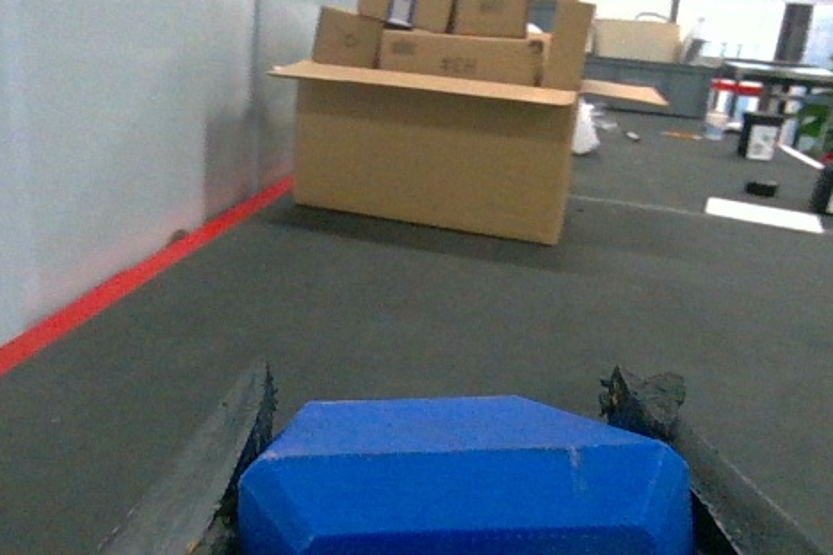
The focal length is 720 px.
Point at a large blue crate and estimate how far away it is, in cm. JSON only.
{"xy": [404, 518], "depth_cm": 6.4}
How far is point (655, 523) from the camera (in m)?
0.07
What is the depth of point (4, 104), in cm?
70.7
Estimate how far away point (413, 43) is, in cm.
118.2
